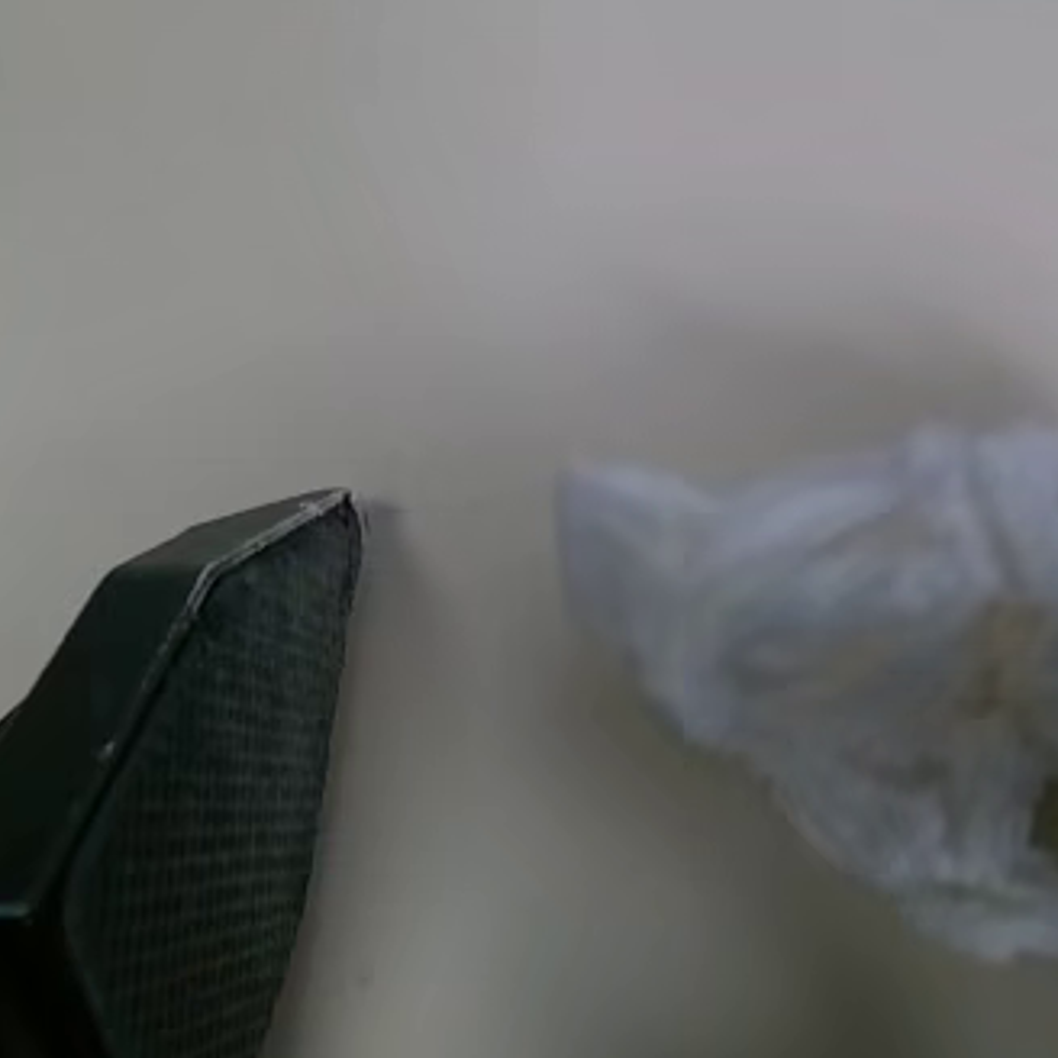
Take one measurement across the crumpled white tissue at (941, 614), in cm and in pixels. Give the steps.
True size ≈ 3.6 cm
Edge pixels: (921, 429), (978, 955)
Apparent size = √((978 − 921)² + (955 − 429)²) = 529 px
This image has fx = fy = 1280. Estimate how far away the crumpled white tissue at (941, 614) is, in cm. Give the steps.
Depth = focal length × true size / apparent size = 1280 × 3.6 / 529 = 8.7 cm
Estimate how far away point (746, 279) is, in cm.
12.6
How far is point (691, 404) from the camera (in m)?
0.113
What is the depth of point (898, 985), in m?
0.086
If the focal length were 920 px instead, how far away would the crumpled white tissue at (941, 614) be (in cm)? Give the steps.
Depth = focal length × true size / apparent size = 920 × 3.6 / 529 = 6.3 cm
